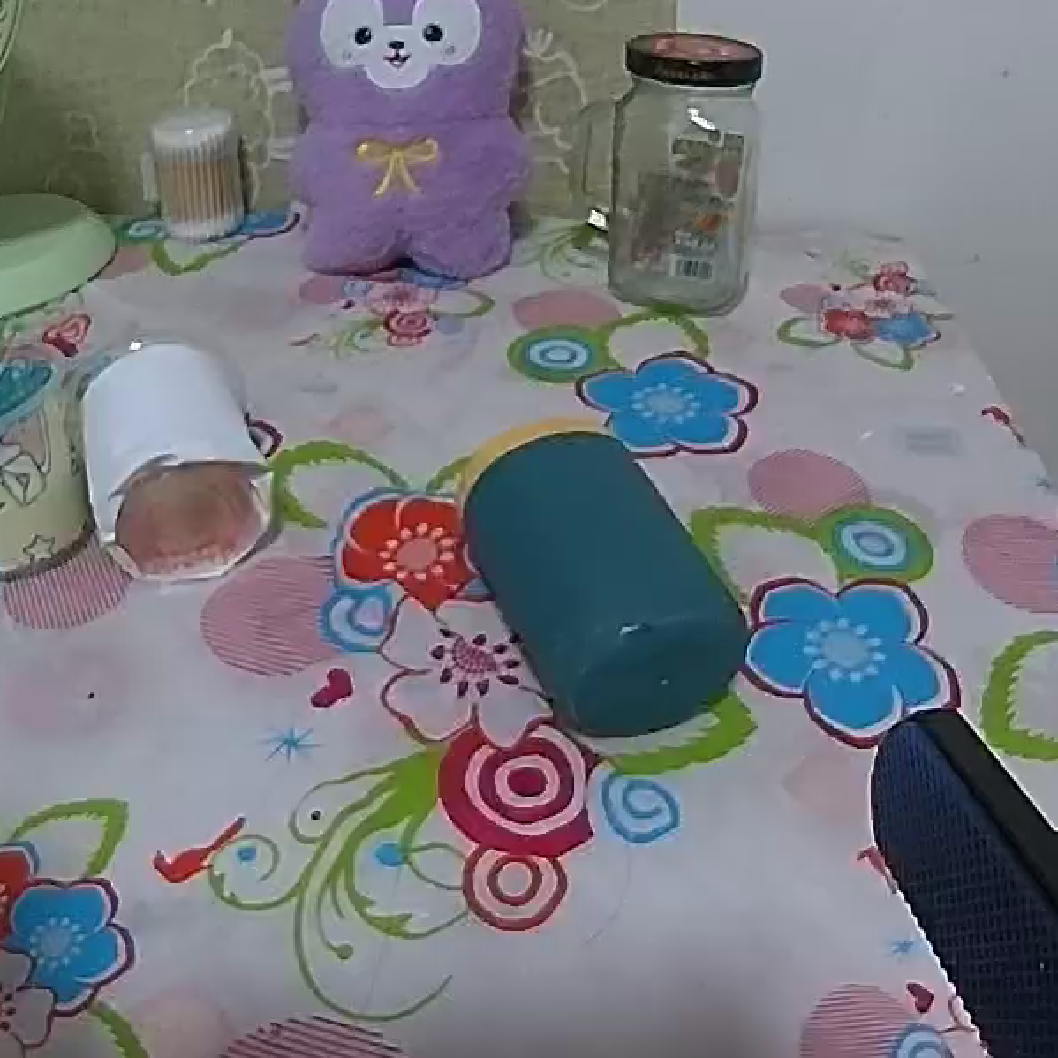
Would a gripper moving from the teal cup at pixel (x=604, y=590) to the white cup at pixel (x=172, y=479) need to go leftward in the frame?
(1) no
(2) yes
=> (2)
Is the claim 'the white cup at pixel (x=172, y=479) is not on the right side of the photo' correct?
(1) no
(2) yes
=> (2)
